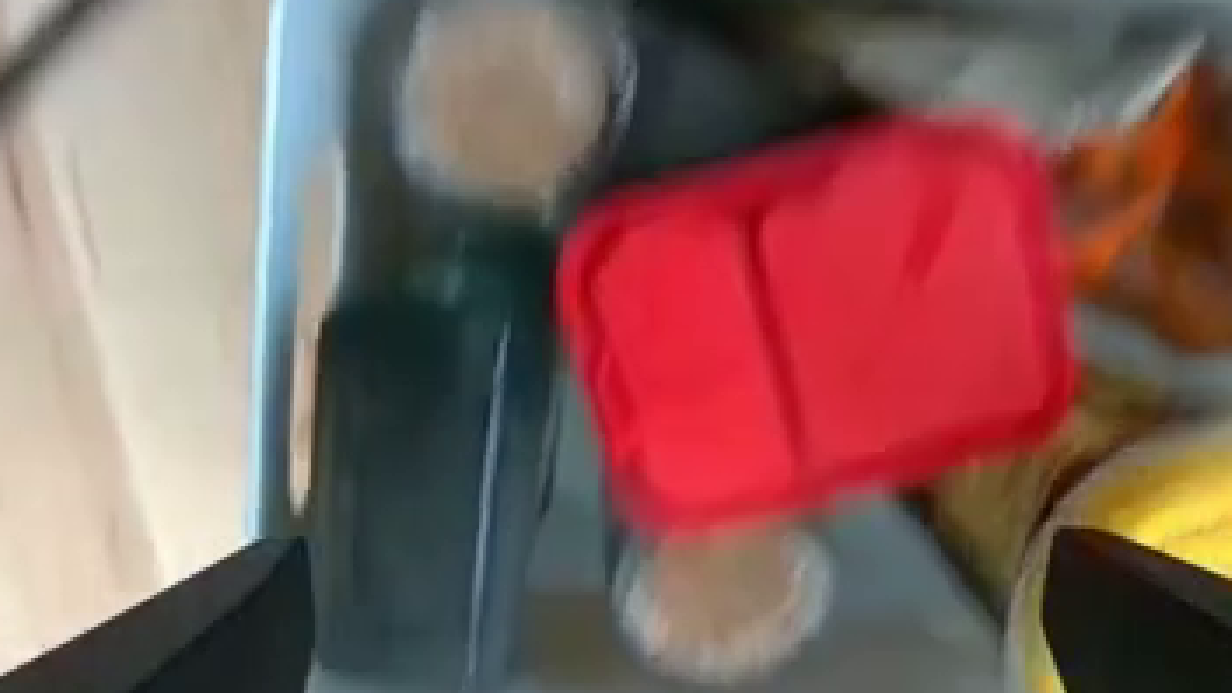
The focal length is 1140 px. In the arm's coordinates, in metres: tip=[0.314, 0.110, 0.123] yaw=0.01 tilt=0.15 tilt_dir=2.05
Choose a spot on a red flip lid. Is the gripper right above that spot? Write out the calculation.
Red flip lid: pixel (810, 288)
Spot straight below the gripper: (699, 461)
Offset right in the image ≈ 0.014 m
Offset up in the image ≈ 0.024 m
Image right, in the arm's axes = (cos(yaw), sin(yaw)) = (cos(0.01), sin(0.01)) = (1.000, 0.010)
Image up, in the arm's axes = (-sin(yaw), cos(yaw)) = (-0.010, 1.000)
Move = offset right × image right + offset up × image up = 0.014 × (1.000, 0.010) + 0.024 × (-0.010, 1.000) = (0.014, 0.024) m
Goal = tip + move = (0.314, 0.110) + (0.014, 0.024) = (0.328, 0.134) m
Length of the move = √(0.014² + 0.024²) = 0.028 m
Lined up (within 0.02 m)? 0.028 ≥ 0.02, so no
